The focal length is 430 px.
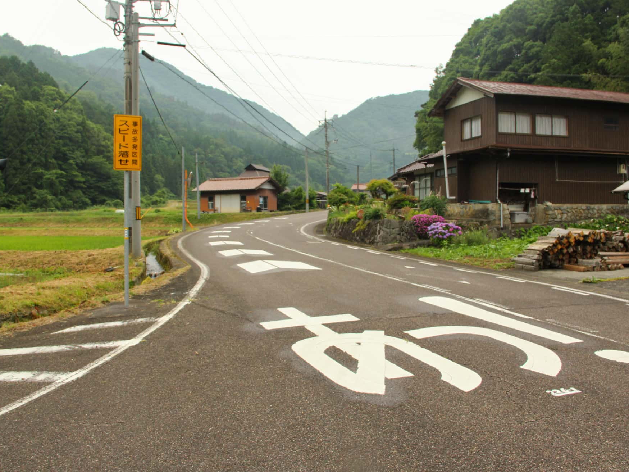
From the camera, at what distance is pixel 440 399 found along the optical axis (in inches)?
139

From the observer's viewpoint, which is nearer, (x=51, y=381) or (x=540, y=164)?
(x=51, y=381)

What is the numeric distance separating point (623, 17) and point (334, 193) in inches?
1105

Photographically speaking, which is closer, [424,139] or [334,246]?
[334,246]

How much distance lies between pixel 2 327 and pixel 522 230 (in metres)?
19.7

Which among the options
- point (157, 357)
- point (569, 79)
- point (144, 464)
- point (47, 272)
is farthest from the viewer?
point (569, 79)

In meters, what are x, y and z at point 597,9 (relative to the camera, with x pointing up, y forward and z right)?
(20.85, 40.09, 26.10)

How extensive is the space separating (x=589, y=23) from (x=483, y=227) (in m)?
30.7

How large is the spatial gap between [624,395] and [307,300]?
4848 millimetres

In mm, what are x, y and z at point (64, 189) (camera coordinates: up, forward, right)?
(6856, 63457, -36813)

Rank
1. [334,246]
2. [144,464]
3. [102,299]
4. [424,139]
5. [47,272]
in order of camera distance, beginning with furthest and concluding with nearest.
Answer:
[424,139] → [334,246] → [47,272] → [102,299] → [144,464]

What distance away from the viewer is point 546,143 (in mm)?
21718

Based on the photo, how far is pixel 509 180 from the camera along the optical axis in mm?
21500

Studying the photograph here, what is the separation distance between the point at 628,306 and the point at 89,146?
7798 centimetres

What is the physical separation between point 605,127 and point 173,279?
23.4 meters

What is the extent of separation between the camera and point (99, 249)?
19.0 m

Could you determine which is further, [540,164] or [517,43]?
[517,43]

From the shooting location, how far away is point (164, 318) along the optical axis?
6.64 m

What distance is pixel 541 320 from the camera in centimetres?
612

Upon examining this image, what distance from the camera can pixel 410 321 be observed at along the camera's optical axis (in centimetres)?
609

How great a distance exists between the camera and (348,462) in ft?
8.74

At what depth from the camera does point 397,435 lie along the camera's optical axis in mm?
2975

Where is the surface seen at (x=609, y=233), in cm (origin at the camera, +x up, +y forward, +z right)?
(7, 1229, 831)
